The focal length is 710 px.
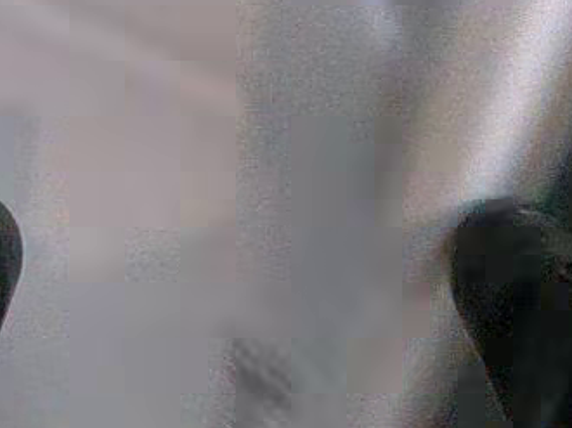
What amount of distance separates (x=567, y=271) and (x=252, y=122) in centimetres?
5.7

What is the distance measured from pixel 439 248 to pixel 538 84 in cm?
2.7

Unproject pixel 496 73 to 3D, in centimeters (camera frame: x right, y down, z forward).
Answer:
(2.7, -1.8, 9.7)

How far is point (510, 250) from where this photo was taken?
0.312 feet

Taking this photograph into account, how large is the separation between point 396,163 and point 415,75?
0.044 ft

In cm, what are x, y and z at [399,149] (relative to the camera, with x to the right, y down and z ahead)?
(1.6, -0.9, 10.6)

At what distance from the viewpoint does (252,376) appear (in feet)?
0.50

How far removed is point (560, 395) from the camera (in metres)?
0.08

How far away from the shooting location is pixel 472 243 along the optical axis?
3.93 inches

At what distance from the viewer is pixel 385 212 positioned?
11.1cm

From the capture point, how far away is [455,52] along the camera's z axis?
0.10 metres

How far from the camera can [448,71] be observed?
0.325ft

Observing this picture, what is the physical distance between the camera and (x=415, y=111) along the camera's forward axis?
4.07 inches

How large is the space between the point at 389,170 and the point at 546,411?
0.131 ft

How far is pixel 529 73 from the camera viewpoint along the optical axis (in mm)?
96

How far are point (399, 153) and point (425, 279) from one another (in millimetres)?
21

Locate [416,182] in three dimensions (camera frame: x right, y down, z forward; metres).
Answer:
(0.019, -0.005, 0.107)
